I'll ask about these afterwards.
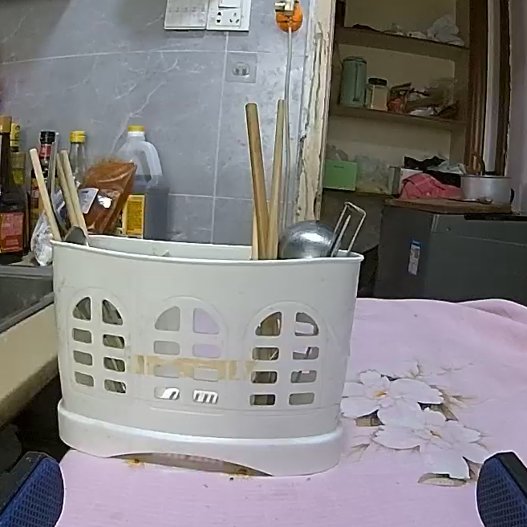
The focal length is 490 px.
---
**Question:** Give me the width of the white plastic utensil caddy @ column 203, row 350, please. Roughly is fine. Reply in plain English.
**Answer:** It measures about 176 mm.

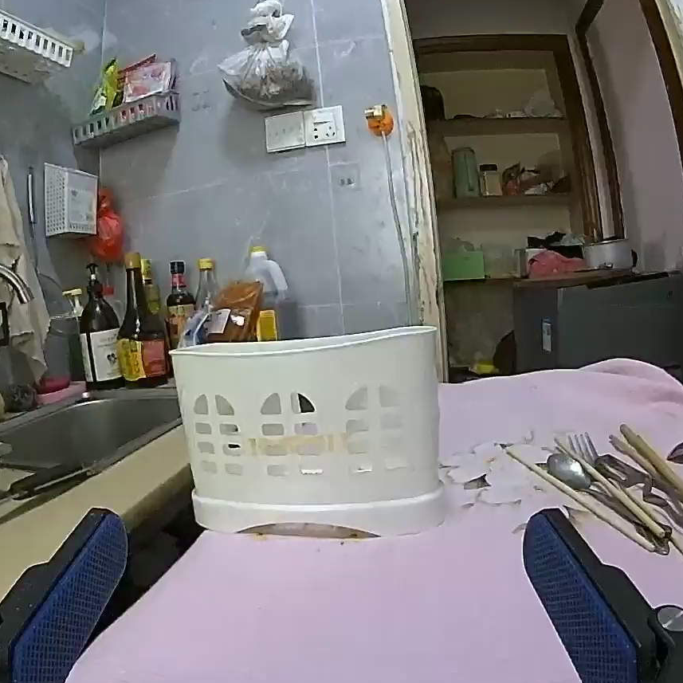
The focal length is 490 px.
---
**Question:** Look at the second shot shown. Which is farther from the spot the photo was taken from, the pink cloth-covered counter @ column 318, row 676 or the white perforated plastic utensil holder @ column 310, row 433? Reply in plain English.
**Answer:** Probably the white perforated plastic utensil holder.

